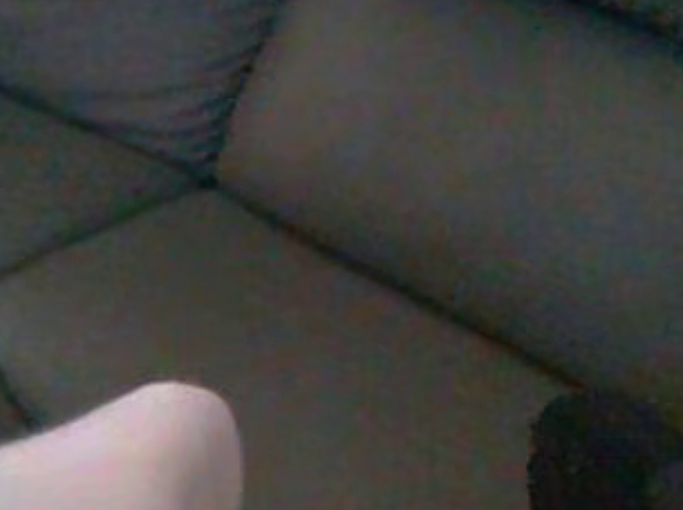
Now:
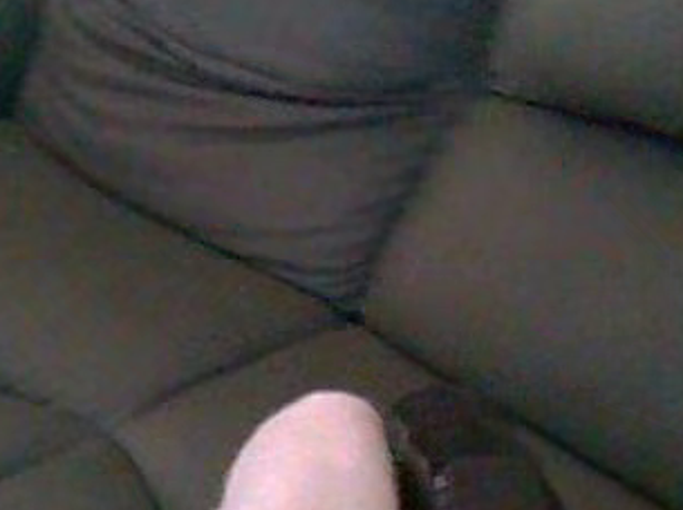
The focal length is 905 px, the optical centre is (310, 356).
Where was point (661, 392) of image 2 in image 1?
[513, 240]
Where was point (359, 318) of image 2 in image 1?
[212, 182]
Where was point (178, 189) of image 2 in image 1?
[10, 50]
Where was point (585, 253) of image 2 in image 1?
[436, 103]
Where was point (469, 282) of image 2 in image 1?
[322, 139]
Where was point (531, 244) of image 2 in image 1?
[383, 96]
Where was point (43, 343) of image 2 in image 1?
out of view
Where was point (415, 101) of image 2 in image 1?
out of view
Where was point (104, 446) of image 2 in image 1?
out of view
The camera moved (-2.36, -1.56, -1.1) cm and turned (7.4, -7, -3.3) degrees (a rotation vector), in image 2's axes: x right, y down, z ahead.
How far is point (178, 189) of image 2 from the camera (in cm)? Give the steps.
In image 1: (10, 50)
Lens distortion: small
Without the rotation = (10, 50) rotated by (-7.4, 7, 3.3) degrees = (150, 170)
Shift in x = 150 - 178 = -28 px
Pixels from centre = 150 - 310 = -160 px
Depth = (focal length · move right - pixels from centre · move ahead) / shift = (905 · (-2.36) - (-160) · (-1.1)) / (-28) = (-2135.8 - 176) / (-28) = -2311.8 / (-28) = 82.6 cm
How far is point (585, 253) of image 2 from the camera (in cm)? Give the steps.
In image 1: (436, 103)
Lens distortion: small
Without the rotation = (436, 103) rotated by (-7.4, 7, 3.3) degrees = (557, 231)
Shift in x = 557 - 585 = -28 px
Pixels from centre = 557 - 310 = 247 px
Depth = (focal length · move right - pixels from centre · move ahead) / shift = (905 · (-2.36) - 247 · (-1.1)) / (-28) = (-2135.8 - (-271.7)) / (-28) = -1864.1 / (-28) = 66.6 cm
